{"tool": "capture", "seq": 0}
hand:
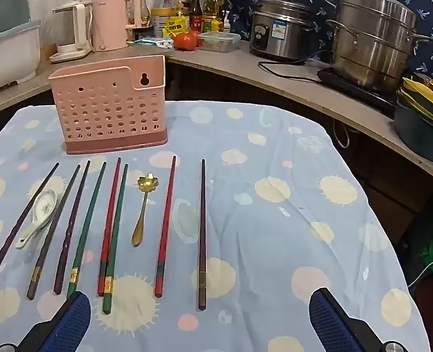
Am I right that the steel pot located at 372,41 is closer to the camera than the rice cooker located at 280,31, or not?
Yes
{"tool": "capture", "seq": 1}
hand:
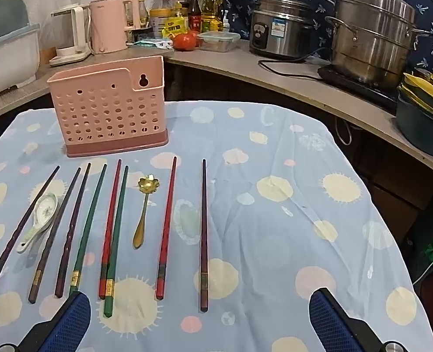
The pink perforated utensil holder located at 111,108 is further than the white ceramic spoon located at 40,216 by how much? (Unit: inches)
3.4 inches
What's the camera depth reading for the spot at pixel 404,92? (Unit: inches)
20.7 inches
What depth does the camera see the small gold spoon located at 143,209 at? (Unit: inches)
13.2 inches
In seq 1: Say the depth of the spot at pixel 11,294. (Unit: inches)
8.4 inches
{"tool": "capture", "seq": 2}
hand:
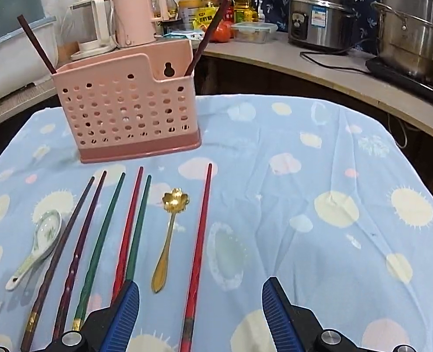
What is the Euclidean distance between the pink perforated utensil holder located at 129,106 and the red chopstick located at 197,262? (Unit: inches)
8.5 inches
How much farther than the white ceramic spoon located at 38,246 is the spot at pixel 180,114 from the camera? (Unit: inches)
4.4 inches
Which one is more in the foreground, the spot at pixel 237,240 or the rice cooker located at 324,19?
The spot at pixel 237,240
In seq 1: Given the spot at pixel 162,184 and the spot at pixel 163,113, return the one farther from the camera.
The spot at pixel 163,113
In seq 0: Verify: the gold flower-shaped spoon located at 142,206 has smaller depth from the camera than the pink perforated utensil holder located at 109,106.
Yes
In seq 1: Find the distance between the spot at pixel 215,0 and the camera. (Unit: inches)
41.6 inches
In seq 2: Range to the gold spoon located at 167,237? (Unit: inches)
10.0 inches
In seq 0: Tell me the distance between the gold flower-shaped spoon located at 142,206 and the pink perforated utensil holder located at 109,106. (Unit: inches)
7.0 inches
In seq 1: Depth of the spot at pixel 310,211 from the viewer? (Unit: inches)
13.4 inches
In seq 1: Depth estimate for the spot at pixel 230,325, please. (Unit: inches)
8.7 inches
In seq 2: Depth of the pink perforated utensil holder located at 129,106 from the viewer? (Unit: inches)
13.0 inches
